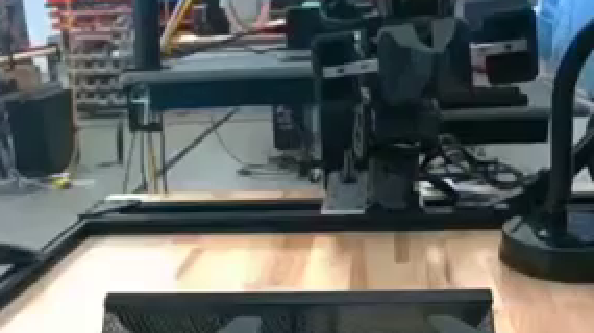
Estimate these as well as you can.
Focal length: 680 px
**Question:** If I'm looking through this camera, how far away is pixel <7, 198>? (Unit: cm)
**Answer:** 341.3 centimeters.

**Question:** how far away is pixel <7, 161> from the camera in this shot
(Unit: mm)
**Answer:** 3880 millimeters.

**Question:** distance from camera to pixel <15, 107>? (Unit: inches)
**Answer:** 146.4 inches.

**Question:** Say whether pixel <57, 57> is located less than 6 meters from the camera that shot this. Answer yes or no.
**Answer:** Yes.

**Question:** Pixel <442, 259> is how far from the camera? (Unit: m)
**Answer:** 0.545 meters.

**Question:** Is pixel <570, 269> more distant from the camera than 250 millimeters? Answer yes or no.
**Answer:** Yes.

